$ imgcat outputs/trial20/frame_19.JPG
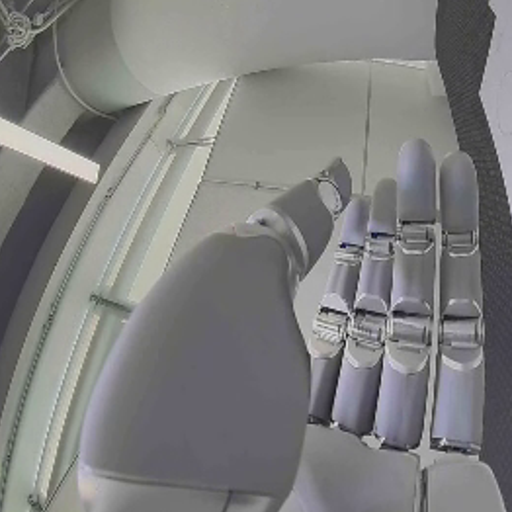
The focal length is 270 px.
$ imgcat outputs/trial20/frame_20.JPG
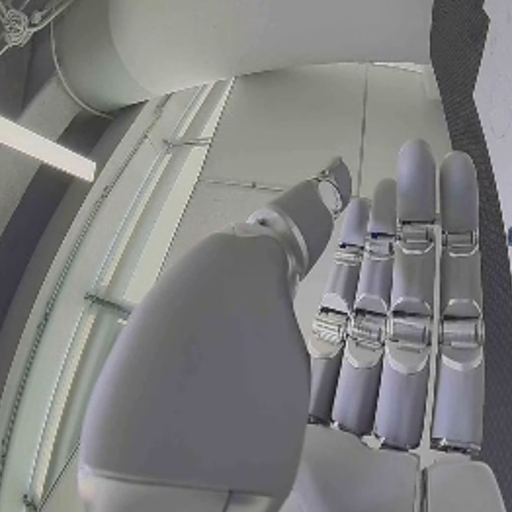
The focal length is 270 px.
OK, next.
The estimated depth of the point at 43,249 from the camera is 1.37 m.
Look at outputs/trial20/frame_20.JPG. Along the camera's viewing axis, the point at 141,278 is 1.58 m out.
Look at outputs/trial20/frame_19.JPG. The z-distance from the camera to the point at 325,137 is 1.31 m.
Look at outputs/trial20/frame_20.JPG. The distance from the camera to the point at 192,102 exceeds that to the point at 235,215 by 1.07 m.
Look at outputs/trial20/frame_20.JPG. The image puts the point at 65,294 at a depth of 1.39 m.
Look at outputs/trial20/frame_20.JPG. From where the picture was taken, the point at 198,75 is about 1.45 m away.
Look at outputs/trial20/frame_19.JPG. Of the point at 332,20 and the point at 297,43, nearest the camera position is the point at 332,20.
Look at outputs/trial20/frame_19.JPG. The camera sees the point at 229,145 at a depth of 1.49 m.
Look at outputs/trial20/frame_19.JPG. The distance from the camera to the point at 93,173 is 1.27 m.
